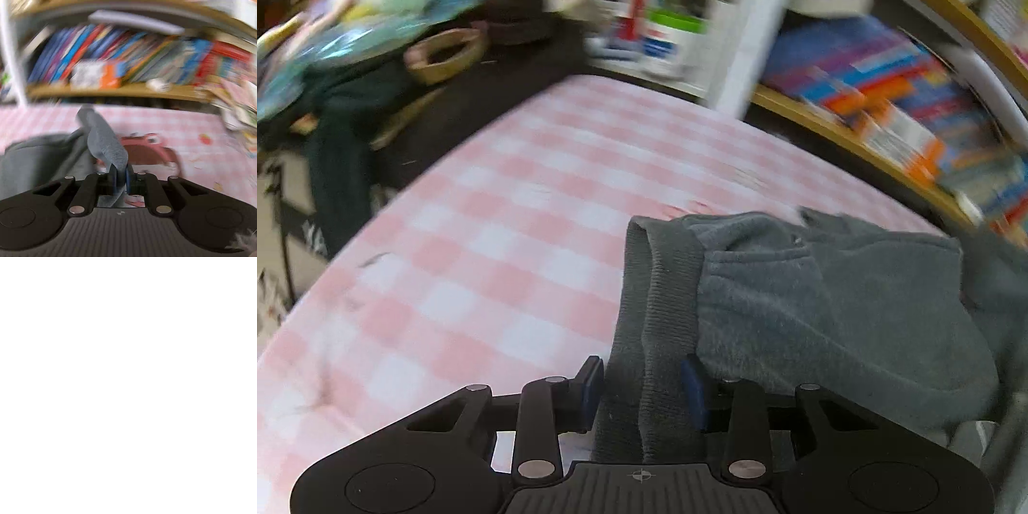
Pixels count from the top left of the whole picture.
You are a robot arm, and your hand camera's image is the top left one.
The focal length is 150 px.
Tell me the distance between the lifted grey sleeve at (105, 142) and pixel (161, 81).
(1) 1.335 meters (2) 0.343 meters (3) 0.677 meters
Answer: 2
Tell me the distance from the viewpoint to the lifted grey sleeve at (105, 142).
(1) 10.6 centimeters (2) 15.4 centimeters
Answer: 2
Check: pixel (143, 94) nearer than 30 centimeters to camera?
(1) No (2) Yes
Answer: 1
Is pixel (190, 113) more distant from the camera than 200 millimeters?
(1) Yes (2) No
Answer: 1
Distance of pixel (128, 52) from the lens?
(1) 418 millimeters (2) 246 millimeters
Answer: 1
